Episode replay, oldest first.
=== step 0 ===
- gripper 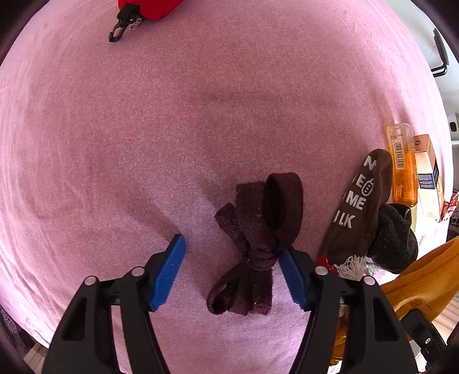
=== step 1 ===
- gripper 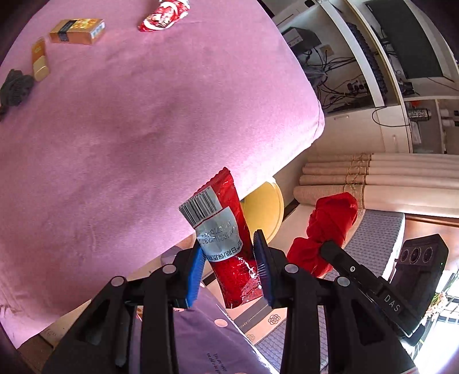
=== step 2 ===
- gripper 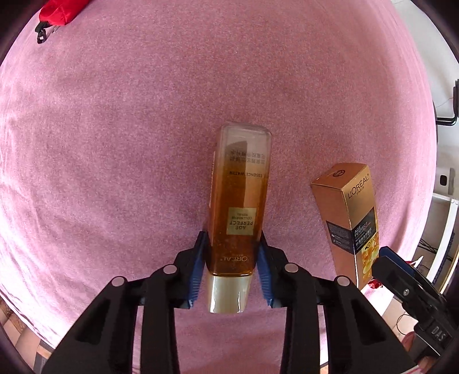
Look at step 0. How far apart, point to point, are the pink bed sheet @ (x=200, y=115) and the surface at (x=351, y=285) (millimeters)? 129 mm
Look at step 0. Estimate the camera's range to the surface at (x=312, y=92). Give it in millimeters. 106 mm
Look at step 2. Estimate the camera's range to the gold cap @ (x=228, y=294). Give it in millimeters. 87 mm
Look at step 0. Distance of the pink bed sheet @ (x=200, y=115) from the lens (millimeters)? 101 mm
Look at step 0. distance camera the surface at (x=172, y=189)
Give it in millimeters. 104 mm
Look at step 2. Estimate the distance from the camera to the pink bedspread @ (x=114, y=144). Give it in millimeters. 89 mm
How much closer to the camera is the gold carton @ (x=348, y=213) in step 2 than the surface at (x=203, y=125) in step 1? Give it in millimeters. 143 mm
